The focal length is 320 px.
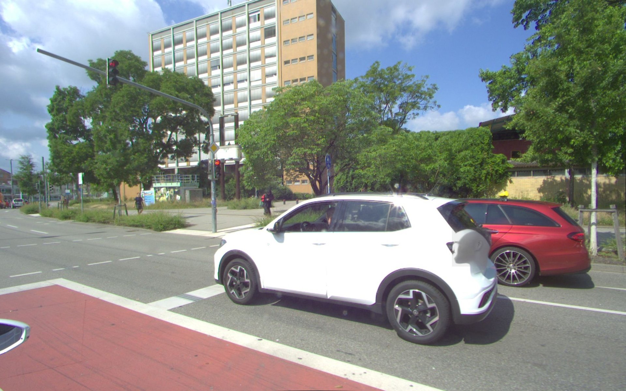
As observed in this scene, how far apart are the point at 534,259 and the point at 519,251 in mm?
358

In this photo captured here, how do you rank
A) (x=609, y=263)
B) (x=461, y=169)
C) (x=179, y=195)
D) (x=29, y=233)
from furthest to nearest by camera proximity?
(x=179, y=195) > (x=461, y=169) > (x=29, y=233) > (x=609, y=263)

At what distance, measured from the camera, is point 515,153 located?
49.8 m

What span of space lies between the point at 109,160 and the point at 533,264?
2031 cm

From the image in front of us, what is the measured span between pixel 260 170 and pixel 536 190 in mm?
20317

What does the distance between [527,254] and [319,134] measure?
52.5ft

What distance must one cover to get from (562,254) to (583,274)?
44cm

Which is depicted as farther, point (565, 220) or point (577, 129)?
point (577, 129)

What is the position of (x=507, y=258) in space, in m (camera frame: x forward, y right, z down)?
(5.41, 3.29, 0.93)

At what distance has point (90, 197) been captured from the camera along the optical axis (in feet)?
201

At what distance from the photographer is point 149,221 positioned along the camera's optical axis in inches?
648

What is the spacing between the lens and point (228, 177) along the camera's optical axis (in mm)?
45821

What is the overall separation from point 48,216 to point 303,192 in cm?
3170

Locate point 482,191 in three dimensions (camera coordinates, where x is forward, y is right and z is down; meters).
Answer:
(25.20, 13.27, -0.76)

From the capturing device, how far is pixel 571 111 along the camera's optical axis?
7.72 meters

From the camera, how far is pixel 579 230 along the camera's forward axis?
518cm

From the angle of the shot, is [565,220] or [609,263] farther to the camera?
[609,263]

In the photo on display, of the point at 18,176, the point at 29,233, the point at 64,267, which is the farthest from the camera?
the point at 18,176

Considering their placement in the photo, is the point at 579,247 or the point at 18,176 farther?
the point at 18,176

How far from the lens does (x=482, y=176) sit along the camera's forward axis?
80.2 feet

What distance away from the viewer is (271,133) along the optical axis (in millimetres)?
16357

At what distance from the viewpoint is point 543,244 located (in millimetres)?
5302

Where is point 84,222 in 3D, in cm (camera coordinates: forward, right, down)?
(2098, -1497, 132)
